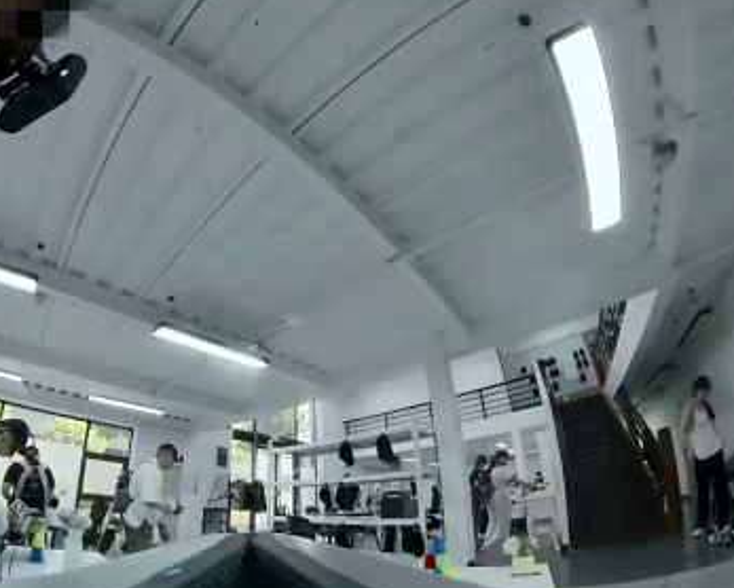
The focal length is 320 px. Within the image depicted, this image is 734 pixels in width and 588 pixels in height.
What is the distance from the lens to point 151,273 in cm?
221.2

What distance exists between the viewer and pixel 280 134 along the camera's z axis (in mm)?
1542

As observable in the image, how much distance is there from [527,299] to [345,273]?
1952 millimetres

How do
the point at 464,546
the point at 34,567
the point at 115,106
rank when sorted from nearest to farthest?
the point at 34,567 < the point at 115,106 < the point at 464,546

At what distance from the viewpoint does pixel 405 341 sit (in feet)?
12.476

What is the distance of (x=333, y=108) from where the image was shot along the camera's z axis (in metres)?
1.627

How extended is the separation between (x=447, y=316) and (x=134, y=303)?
9.388 ft

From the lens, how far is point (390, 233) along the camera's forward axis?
2308mm

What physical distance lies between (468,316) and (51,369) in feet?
16.679

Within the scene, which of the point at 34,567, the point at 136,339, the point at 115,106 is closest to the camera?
the point at 34,567

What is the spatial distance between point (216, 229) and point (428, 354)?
2.611 meters

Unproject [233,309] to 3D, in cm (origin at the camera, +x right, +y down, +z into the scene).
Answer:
(-122.5, 11.4, 282.3)

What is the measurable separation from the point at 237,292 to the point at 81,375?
275.0 cm

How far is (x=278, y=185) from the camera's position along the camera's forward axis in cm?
190.6

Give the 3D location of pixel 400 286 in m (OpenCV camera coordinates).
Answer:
(0.293, -0.066, 2.922)

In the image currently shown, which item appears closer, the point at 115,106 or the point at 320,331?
the point at 115,106

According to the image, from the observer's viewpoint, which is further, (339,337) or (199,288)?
(339,337)

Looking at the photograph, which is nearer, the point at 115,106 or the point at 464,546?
the point at 115,106

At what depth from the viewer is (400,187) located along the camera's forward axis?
2.108m

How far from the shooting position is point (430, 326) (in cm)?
356.0

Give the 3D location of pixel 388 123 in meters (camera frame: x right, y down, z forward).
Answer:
(0.148, -0.906, 1.750)

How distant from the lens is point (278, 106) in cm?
154.6

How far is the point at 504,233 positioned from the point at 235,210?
195.4 centimetres
